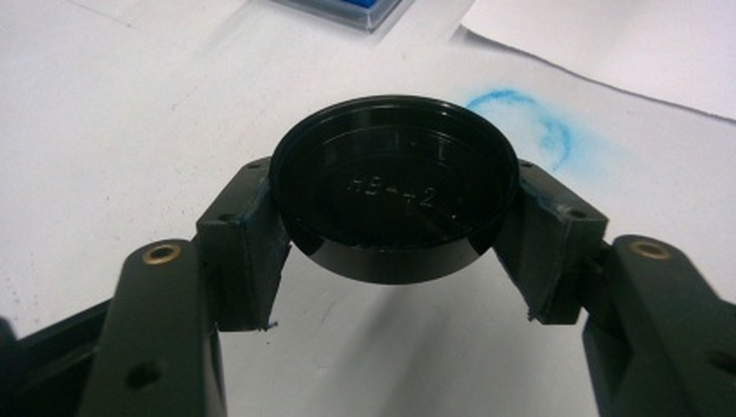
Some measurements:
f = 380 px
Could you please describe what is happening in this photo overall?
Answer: Two dark gripper fingers are holding a shallow, round black cap between them. They are above a pale surface, with a few other items partly visible at the top of the view.
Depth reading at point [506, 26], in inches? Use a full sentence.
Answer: Point [506, 26] has a depth from the camera of 7.4 inches.
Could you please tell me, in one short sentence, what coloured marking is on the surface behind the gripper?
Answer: There is a smudged blue ring-shaped mark.
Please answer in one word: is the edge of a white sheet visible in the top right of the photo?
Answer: Yes
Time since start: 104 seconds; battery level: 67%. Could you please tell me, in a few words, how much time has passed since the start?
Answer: 104 seconds
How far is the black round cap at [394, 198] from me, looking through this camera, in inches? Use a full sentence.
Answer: Seen from the camera, the black round cap at [394, 198] lies at a depth of 4.0 inches.
